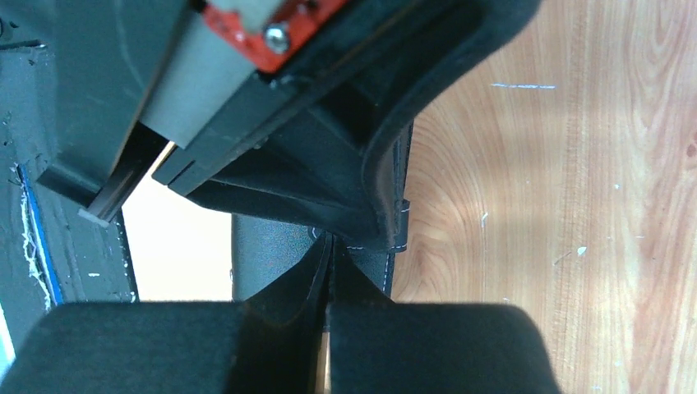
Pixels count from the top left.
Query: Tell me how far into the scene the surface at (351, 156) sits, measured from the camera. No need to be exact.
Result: Close to 8 centimeters.
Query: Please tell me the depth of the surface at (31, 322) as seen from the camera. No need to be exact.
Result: Its depth is about 25 centimeters.
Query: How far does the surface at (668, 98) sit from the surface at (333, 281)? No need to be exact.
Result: roughly 14 centimeters
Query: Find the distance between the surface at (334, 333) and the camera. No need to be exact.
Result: Estimated at 3 centimeters.
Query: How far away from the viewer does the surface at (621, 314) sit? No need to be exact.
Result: About 14 centimeters from the camera.
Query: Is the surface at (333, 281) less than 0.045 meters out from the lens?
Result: no
